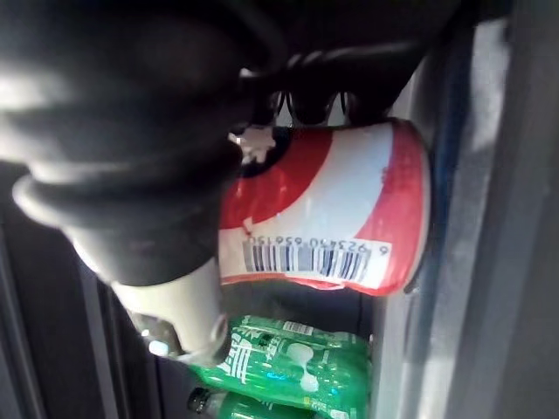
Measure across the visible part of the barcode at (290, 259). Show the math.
Physical size ≈ 3.9 cm
Opposite edges: (244, 256), (365, 265)
Size in pixels = √((365 − 244)² + (265 − 256)²) = 121 px
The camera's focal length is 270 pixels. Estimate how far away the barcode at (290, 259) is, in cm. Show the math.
Depth = focal length × physical size ÷ size in pixels = 270 × 3.9 ÷ 121 = 8.7 cm
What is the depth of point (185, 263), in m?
0.07
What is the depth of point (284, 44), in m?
0.06
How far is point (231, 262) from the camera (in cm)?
9.0
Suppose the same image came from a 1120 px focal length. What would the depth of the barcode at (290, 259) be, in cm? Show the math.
Depth = focal length × physical size ÷ size in pixels = 1120 × 3.9 ÷ 121 = 36.1 cm
